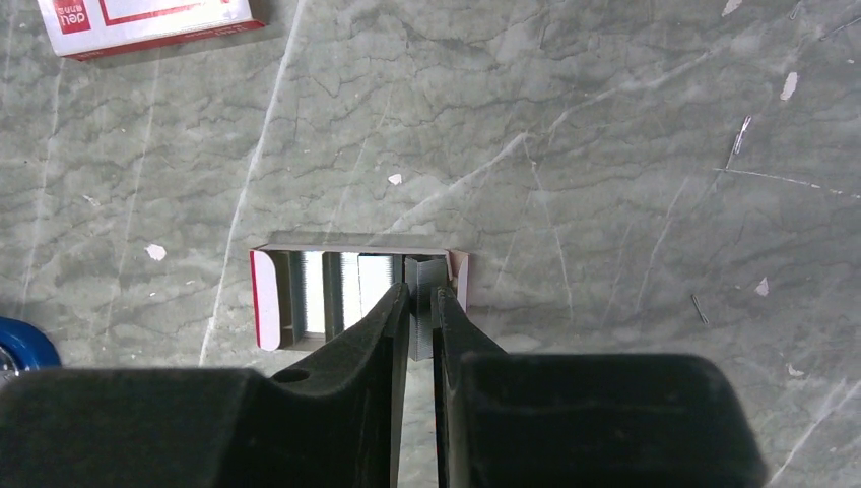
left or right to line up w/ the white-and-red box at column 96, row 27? left
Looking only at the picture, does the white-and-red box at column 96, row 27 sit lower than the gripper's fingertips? no
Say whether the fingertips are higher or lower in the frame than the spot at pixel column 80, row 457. higher
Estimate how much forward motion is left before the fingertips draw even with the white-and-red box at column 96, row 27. around 5.9 cm
